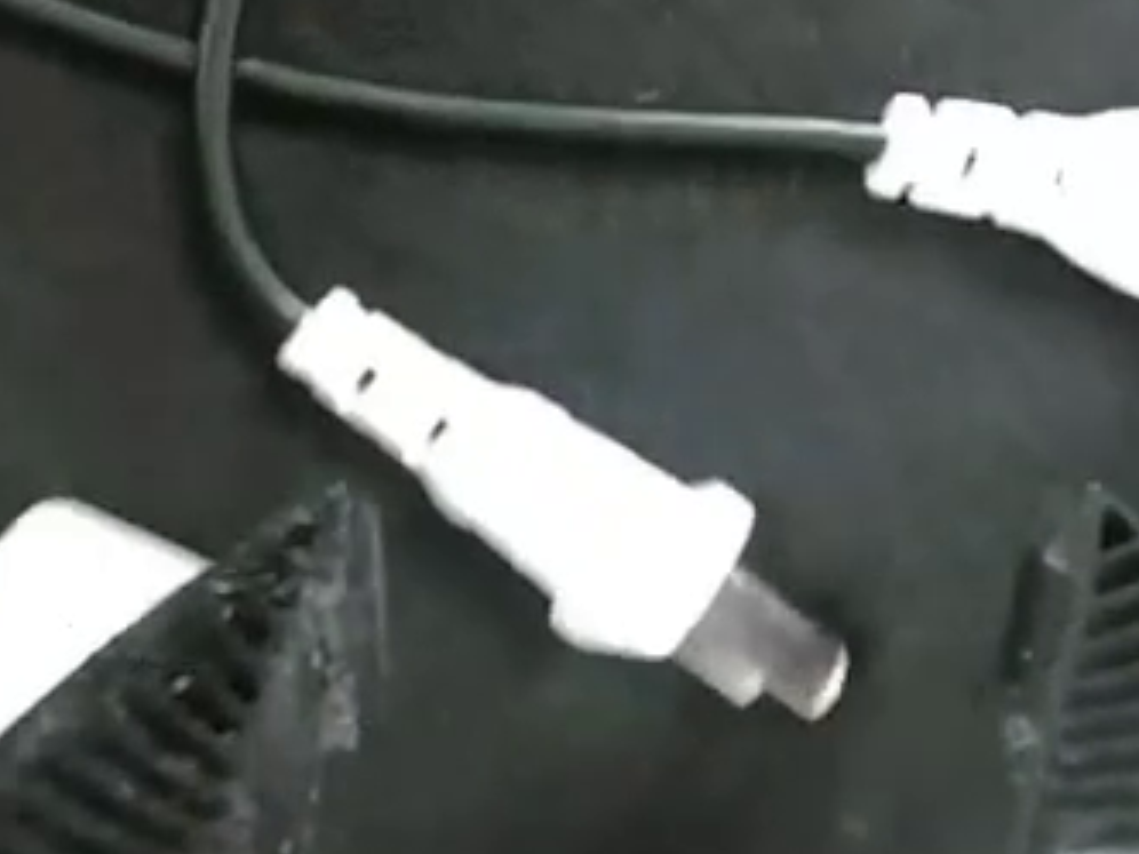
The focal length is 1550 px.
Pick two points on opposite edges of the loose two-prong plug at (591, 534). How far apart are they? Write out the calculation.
Physical span ≈ 5.8 cm
Edge pixels: (309, 391), (850, 666)
Span in the image = √((850 - 309)² + (666 - 391)²) = 607 px
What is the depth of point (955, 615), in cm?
15.3
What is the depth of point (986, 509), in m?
0.151
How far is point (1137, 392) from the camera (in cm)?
15.0
